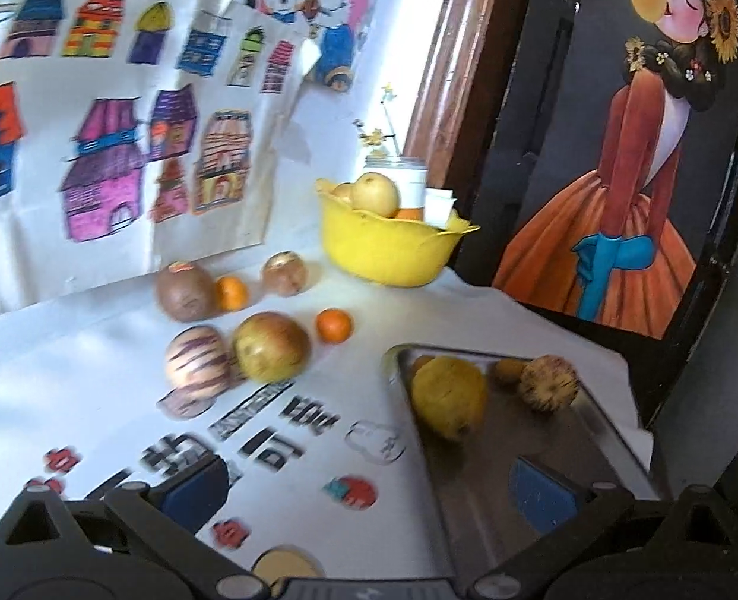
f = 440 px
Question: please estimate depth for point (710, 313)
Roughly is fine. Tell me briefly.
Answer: That's 121 cm.

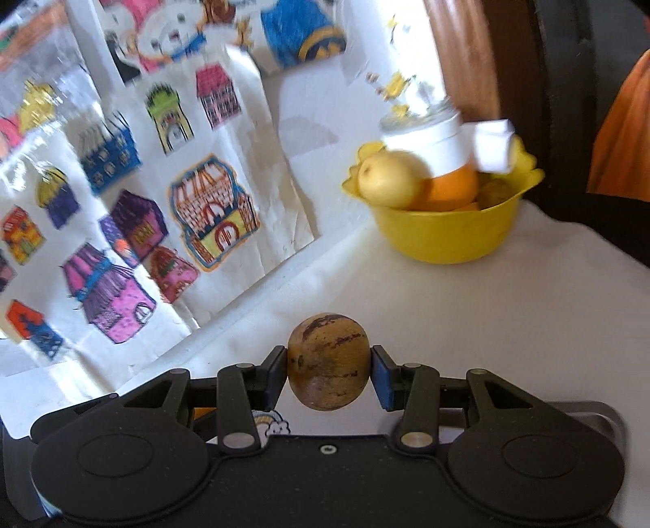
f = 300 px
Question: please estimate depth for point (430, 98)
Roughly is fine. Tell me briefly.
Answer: That's 28 cm.

